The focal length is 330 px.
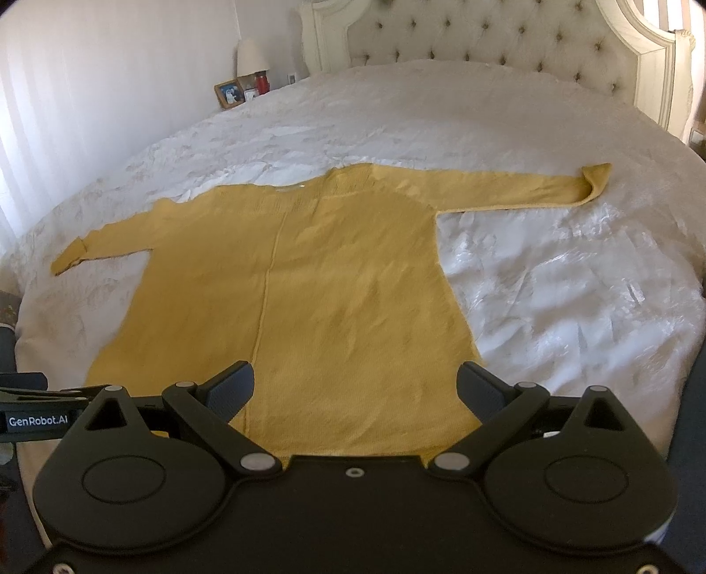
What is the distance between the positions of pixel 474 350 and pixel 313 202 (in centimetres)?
30.4

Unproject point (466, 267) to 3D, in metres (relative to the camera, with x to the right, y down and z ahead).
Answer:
(0.112, -0.024, 0.324)

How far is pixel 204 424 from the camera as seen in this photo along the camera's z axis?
67 mm

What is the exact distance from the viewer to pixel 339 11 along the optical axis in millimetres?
1121

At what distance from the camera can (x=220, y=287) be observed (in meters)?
0.335

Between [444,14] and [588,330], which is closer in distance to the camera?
[588,330]

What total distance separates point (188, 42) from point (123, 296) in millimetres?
1760

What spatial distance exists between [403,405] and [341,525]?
195 mm

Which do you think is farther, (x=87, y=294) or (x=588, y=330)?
(x=87, y=294)

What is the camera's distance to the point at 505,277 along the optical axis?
30.8 centimetres

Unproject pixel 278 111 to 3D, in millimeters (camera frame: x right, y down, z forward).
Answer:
(-252, -574, 916)

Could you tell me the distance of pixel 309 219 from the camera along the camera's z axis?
0.416 m

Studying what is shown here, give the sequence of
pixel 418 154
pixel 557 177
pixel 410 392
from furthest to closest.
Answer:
pixel 418 154 > pixel 557 177 > pixel 410 392

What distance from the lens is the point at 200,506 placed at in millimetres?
41

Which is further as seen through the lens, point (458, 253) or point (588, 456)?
point (458, 253)

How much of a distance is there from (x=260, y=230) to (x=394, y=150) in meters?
0.313

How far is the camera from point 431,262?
33.2 cm

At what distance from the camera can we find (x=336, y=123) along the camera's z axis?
0.747m

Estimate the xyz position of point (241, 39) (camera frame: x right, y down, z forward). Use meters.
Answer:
(-0.656, -1.423, 1.366)

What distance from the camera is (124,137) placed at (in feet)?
3.898

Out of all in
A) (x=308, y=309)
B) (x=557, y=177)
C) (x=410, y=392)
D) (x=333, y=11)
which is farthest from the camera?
(x=333, y=11)

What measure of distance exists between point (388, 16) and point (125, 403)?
61.75 inches

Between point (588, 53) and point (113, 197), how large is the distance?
1592mm
